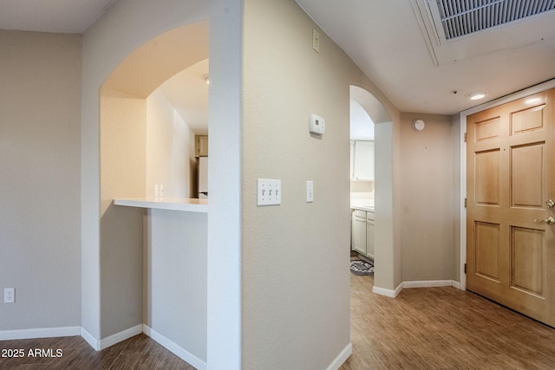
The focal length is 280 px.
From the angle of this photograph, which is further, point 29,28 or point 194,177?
point 194,177

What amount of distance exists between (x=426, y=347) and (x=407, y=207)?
5.22ft

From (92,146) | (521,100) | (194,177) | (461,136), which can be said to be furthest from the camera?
(194,177)

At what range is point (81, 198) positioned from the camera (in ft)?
6.98

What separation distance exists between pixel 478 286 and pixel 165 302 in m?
3.14

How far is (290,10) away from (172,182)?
2.62 m

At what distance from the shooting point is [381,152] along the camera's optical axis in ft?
9.96

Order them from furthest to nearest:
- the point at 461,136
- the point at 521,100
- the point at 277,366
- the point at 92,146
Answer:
the point at 461,136 > the point at 521,100 > the point at 92,146 > the point at 277,366

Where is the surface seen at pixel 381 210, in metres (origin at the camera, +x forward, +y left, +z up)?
(3.05, -1.12, -0.28)

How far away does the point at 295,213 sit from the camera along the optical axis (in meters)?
1.41

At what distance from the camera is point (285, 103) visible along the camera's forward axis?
4.37 feet

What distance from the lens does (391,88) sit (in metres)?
2.54

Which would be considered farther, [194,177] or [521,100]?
[194,177]

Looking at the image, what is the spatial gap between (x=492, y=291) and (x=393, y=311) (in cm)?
112

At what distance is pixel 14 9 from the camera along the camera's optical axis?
1.82 m

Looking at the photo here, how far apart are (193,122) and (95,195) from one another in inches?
106

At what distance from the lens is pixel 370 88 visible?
2346 mm

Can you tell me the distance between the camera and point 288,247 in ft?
4.46

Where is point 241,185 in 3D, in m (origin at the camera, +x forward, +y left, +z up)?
(1.09, 0.14, 0.00)

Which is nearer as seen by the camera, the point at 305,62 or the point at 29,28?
the point at 305,62

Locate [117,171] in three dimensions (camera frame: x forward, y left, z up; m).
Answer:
(2.06, 1.16, 0.10)

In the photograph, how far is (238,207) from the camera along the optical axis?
1093 mm

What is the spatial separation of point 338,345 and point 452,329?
1.16 m
